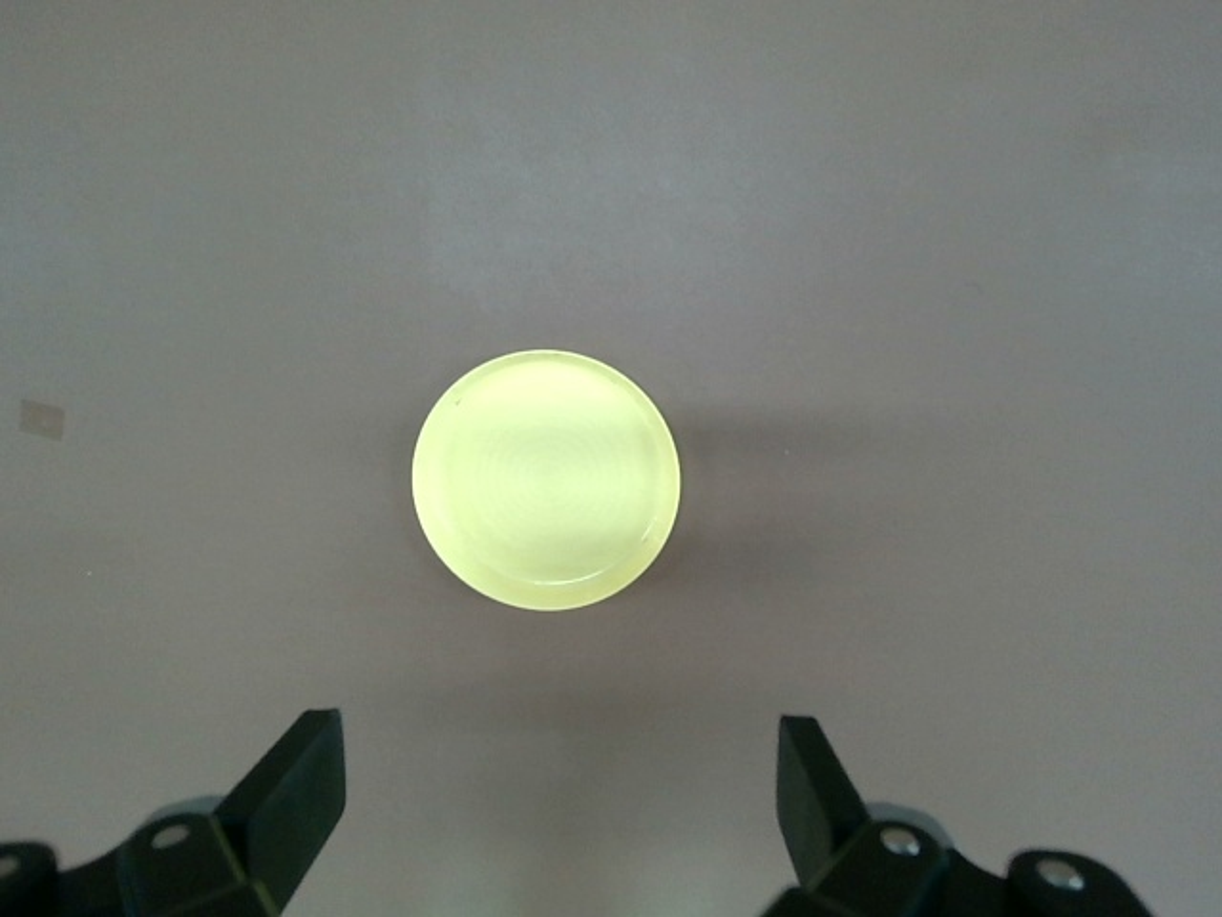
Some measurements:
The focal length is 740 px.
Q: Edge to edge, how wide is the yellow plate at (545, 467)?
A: about 185 mm
